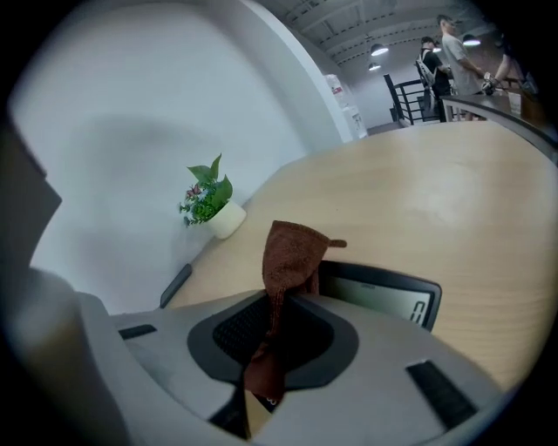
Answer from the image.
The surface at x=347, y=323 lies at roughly 5 cm from the camera.
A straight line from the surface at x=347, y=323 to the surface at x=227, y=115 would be 77 cm long.
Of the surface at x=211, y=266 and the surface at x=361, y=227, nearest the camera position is the surface at x=361, y=227.
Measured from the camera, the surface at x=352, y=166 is 29 cm away.
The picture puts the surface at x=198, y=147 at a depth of 42 cm.
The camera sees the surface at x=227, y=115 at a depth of 50 cm.
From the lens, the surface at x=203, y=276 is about 30 cm away.
